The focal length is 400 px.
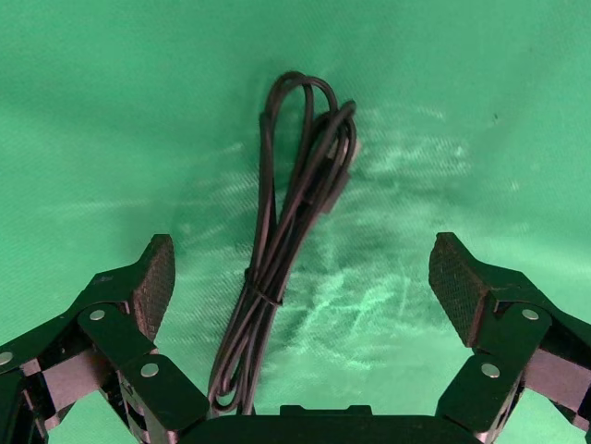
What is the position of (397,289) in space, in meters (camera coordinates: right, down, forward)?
(0.044, 0.029, 0.175)

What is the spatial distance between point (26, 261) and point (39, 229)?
0.014 metres

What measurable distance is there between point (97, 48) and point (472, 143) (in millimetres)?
143

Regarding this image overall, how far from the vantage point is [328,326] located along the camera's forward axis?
174 millimetres

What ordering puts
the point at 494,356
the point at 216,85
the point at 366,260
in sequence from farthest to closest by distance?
1. the point at 366,260
2. the point at 216,85
3. the point at 494,356

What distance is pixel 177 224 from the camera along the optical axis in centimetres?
15.3

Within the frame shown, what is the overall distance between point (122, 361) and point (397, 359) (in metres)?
0.135

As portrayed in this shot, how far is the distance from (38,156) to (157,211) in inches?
1.78

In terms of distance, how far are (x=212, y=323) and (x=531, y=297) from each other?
4.52 inches

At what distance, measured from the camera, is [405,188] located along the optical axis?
16.3 centimetres

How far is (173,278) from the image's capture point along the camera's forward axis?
14.5 centimetres

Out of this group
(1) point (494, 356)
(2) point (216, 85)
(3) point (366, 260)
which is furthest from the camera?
(3) point (366, 260)

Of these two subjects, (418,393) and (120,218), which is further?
(418,393)

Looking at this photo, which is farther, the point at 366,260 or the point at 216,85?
the point at 366,260

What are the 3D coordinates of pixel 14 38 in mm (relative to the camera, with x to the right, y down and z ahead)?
(-93, -60, 128)

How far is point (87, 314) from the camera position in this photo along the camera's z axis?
0.098 m

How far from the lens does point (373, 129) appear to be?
0.508 ft

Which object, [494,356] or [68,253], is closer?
[494,356]

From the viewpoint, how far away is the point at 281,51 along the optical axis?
5.61 inches

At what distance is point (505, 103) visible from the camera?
160mm

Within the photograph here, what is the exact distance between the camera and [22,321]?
153 millimetres

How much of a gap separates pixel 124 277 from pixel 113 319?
0.065 feet

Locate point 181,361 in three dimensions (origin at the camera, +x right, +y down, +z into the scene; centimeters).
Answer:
(-4.9, 5.9, 16.8)
